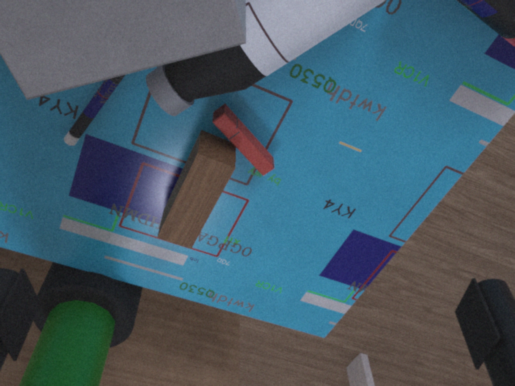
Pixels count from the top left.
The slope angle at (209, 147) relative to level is 90°.
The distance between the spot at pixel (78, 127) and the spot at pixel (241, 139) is 111 millimeters.
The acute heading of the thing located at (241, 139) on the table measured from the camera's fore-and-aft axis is 36°.
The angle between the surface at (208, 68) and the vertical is 68°.
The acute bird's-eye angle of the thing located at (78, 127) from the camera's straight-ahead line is 43°.
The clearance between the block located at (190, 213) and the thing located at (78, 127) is 62 millimeters.
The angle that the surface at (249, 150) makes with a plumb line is 89°.
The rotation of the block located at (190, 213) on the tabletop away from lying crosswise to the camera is 64°.
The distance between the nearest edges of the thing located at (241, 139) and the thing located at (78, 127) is 62 millimeters.
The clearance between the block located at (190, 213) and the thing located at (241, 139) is 4 millimeters.
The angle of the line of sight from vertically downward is 36°.
